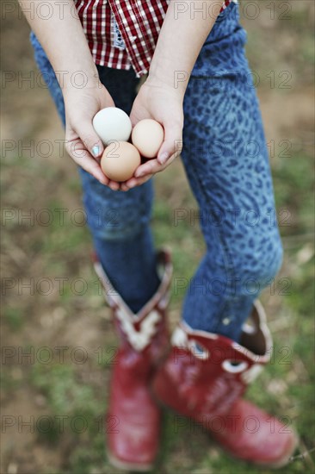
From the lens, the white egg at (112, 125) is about 1.1 metres away.
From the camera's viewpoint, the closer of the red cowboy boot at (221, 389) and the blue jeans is the blue jeans.
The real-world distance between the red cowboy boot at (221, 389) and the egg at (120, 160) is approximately 0.4 metres.
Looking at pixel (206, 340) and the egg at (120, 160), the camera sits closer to the egg at (120, 160).
